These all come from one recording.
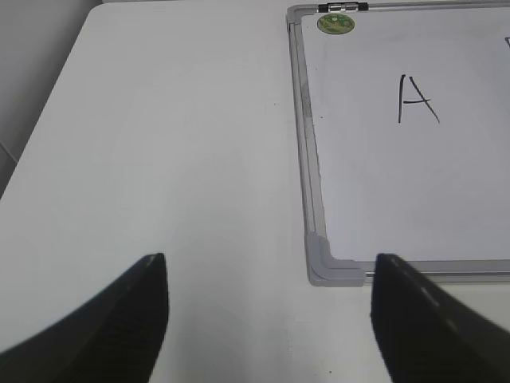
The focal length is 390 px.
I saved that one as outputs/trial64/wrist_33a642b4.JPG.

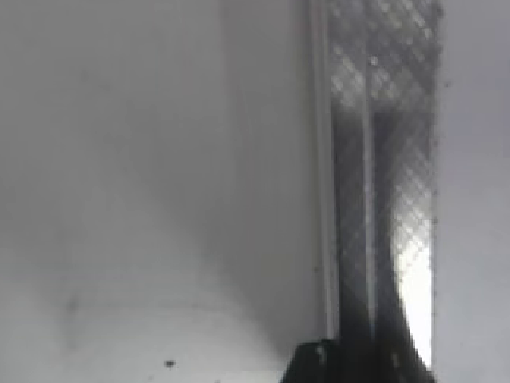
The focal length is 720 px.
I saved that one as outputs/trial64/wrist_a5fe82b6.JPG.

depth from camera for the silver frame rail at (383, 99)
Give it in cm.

10.5 centimeters

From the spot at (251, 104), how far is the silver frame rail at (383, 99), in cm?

2.0 centimeters

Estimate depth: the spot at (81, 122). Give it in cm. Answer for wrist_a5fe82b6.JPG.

10.8 centimeters

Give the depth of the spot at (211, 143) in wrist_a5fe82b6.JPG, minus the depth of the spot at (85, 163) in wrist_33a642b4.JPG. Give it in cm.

-34.2 centimeters

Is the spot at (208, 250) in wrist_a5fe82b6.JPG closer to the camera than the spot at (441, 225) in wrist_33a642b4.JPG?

yes

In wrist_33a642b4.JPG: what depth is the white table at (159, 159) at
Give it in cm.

45.2 centimeters

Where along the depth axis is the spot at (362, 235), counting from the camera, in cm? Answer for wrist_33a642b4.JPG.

38.0 centimeters

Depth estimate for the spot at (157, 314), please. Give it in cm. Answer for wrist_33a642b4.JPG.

11.0 centimeters

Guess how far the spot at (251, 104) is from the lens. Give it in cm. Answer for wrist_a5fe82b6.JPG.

10.8 centimeters

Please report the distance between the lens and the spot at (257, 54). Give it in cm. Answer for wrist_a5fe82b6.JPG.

10.6 centimeters

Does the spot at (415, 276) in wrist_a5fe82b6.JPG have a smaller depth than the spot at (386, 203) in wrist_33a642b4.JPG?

yes

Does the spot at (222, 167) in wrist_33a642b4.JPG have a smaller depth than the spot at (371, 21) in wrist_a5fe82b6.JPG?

no

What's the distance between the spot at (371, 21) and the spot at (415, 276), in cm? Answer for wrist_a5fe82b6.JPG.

4.1 centimeters

